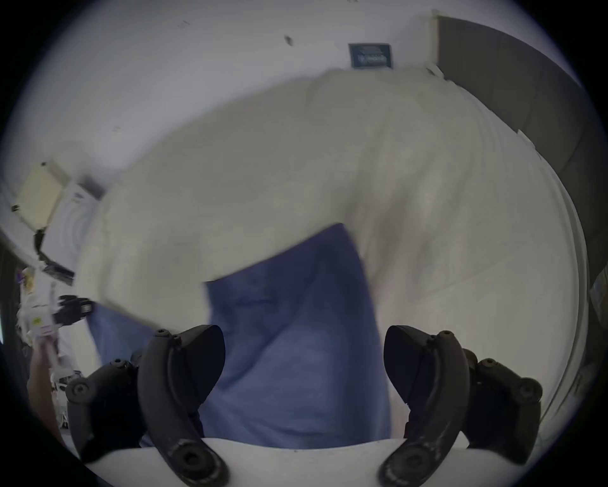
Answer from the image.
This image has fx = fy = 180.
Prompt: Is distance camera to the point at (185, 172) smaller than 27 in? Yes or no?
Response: Yes.

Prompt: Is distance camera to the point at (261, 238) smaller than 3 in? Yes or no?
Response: No.

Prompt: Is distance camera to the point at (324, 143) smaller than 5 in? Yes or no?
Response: No.

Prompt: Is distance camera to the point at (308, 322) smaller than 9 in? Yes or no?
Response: Yes.

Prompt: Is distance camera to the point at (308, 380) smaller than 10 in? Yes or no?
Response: Yes.

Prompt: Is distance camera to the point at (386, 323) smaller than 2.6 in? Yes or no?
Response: No.

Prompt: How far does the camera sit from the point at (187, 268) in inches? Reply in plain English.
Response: The distance between the camera and the point at (187, 268) comes out to 8.4 in.

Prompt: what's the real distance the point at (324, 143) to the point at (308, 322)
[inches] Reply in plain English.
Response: The distance from the point at (324, 143) to the point at (308, 322) is 9.3 in.

